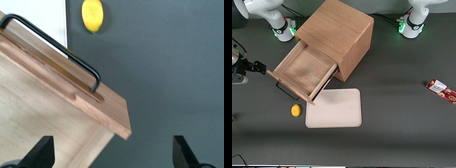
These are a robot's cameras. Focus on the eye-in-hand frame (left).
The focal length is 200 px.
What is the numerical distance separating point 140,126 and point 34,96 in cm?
36.3

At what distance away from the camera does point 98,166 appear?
2.175 feet

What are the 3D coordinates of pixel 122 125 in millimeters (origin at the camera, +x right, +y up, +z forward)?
(15, -58, 285)

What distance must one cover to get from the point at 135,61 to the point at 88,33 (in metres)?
0.148

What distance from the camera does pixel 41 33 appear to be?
28.5cm

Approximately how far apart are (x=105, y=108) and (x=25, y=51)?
13.6cm

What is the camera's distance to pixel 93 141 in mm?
350

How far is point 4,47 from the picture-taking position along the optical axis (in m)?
0.258

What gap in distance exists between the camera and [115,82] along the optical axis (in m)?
0.583

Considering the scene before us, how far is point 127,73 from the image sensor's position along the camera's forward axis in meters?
0.575

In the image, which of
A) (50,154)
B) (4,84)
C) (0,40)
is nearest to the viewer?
(50,154)

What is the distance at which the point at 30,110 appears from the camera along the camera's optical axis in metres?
0.362

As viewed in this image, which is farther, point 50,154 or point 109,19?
point 109,19

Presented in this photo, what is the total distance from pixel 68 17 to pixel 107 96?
28.7 centimetres

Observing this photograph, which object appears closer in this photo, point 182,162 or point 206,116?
point 182,162

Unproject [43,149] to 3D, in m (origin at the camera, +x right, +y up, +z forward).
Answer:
(-0.042, -0.040, 0.129)

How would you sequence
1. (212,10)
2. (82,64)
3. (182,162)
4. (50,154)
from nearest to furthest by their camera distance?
(182,162), (50,154), (82,64), (212,10)

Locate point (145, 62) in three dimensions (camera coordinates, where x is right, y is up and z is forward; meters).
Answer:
(0.095, 0.062, 0.565)

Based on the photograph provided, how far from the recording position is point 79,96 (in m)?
0.276

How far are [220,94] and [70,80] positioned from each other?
488 mm

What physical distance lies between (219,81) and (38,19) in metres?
0.539

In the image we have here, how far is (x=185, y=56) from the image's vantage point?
0.558 m

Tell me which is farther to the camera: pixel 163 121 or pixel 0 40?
pixel 163 121
